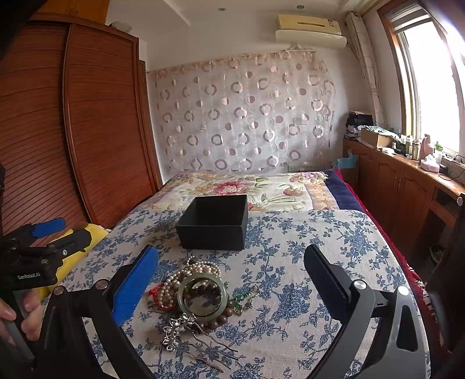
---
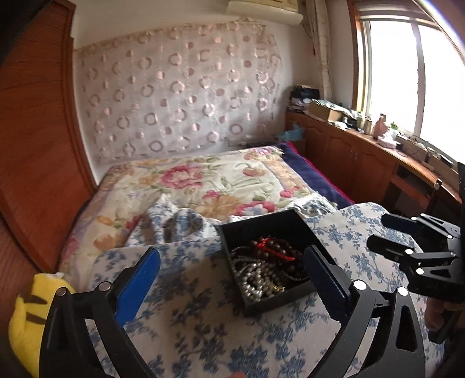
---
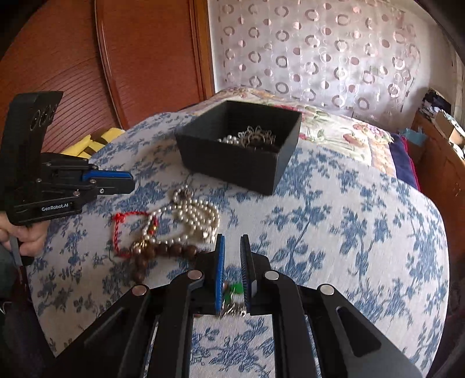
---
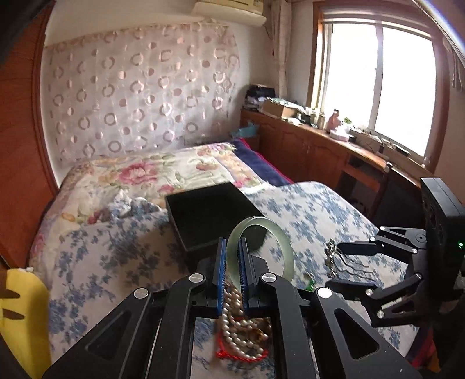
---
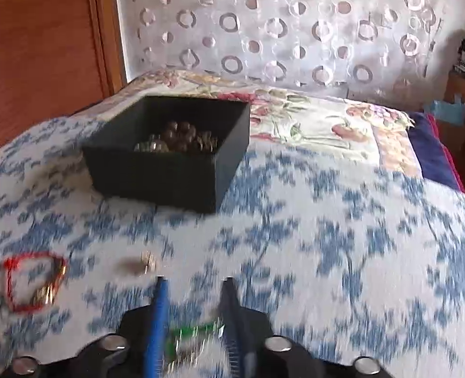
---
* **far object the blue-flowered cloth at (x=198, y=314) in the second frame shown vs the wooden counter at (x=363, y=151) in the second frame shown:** The wooden counter.
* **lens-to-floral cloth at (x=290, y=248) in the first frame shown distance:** 31.2cm.
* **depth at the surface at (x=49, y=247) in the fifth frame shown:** 21.1cm.
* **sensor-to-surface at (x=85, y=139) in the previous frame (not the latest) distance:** 138.4cm.
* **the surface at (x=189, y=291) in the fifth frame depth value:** 18.7cm.
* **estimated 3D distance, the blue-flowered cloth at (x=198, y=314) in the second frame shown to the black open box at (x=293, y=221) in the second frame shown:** 20.3cm.
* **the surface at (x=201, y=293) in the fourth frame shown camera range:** 7.2cm.
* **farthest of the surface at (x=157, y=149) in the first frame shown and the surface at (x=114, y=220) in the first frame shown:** The surface at (x=157, y=149) in the first frame shown.
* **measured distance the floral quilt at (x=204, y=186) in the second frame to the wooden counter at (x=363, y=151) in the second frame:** 123.6cm.
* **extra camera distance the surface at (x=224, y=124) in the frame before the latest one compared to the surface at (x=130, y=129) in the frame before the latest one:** 50.0cm.
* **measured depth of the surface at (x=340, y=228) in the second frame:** 31.4cm.
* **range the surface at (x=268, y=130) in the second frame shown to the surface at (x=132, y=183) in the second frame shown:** 168.6cm.
